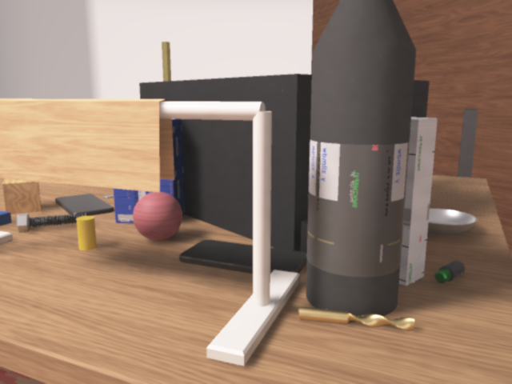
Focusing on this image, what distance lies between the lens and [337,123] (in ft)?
1.189

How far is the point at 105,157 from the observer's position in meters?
0.406

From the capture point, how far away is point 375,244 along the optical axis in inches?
14.79

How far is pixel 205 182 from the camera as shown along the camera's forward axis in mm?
678

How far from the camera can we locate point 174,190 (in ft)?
2.215

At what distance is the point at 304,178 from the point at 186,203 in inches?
10.27

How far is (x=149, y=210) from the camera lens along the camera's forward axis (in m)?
0.571

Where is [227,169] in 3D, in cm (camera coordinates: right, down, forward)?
(-4.1, -3.3, 63.0)

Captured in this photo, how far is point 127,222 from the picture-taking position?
686 millimetres

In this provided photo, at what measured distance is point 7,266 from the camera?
51.2 centimetres

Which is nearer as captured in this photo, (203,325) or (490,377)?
(490,377)

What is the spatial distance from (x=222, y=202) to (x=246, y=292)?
0.229m

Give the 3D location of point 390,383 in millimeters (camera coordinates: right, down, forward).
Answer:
(92, 132, 301)

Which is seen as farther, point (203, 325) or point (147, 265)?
point (147, 265)

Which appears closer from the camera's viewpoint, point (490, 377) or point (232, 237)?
point (490, 377)

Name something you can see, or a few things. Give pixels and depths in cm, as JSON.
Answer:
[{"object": "ball", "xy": [158, 216], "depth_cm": 57.1}, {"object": "block", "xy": [21, 196], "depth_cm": 74.1}]

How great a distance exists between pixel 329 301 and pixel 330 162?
127 mm

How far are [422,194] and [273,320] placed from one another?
0.203 m
